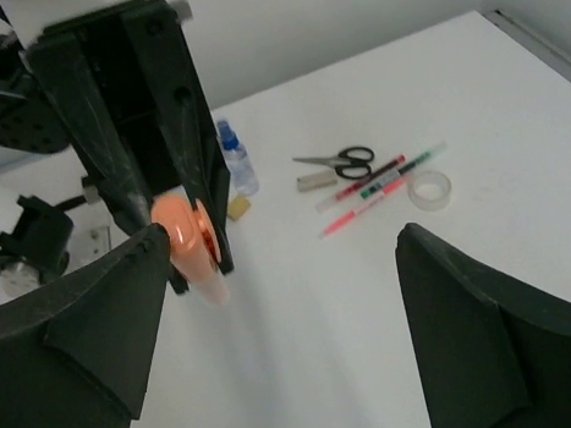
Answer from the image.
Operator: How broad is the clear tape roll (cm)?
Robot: 5.1 cm.
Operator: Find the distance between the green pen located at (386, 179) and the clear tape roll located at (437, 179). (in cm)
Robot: 6.4 cm.
